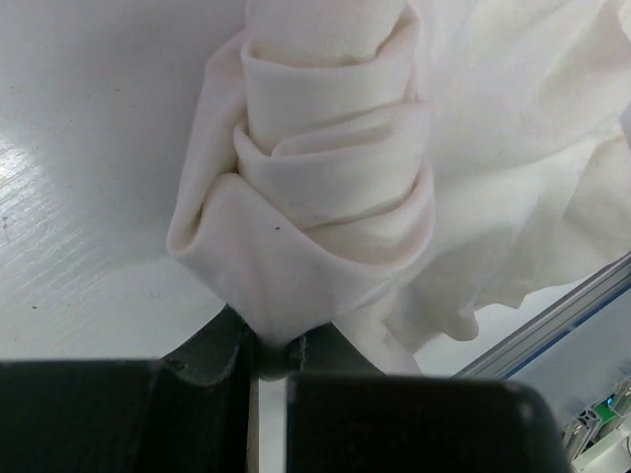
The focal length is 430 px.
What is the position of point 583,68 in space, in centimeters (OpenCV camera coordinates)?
(11.1, -7.0, 18.1)

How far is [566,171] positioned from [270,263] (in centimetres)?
18.5

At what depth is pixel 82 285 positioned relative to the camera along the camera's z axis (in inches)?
5.52

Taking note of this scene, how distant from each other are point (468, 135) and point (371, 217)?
0.283 ft

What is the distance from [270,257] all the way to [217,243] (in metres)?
0.013

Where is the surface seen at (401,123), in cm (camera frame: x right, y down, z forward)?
(2.2, -2.8, 10.9)

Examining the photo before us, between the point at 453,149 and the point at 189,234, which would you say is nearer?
the point at 189,234

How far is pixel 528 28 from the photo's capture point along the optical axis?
158 millimetres

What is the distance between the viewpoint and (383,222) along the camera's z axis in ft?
0.369

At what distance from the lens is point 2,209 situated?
0.374 ft

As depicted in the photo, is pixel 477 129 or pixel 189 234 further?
pixel 477 129

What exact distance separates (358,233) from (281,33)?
0.173 ft

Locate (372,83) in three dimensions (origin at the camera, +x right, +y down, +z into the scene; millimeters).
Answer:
(14, -37, 104)

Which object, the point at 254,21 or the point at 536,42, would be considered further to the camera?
the point at 536,42

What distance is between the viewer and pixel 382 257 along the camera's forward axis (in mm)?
116

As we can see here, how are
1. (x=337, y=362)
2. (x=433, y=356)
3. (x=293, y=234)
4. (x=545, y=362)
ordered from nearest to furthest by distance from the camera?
1. (x=337, y=362)
2. (x=293, y=234)
3. (x=433, y=356)
4. (x=545, y=362)

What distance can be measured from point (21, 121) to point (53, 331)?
3.00 inches

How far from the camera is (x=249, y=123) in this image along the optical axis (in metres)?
0.109

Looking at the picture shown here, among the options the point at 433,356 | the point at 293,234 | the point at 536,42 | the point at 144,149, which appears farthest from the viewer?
the point at 433,356

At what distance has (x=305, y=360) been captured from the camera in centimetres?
7.9

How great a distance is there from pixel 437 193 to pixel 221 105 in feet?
0.368

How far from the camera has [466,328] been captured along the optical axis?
0.252 meters

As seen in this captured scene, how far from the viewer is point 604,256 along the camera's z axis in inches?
9.83
